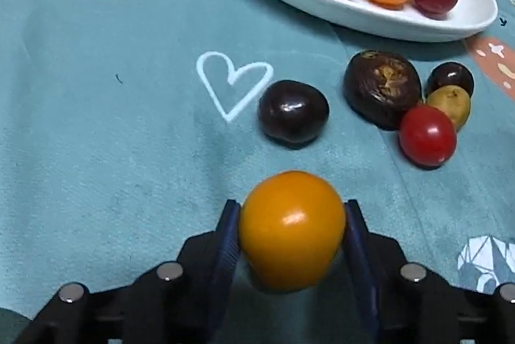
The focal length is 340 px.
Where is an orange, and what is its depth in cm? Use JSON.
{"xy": [292, 231], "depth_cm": 9.7}
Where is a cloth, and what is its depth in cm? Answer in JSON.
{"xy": [72, 131], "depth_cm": 13.7}
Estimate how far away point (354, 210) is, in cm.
11.1
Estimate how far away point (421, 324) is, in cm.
5.5
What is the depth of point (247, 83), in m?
0.178
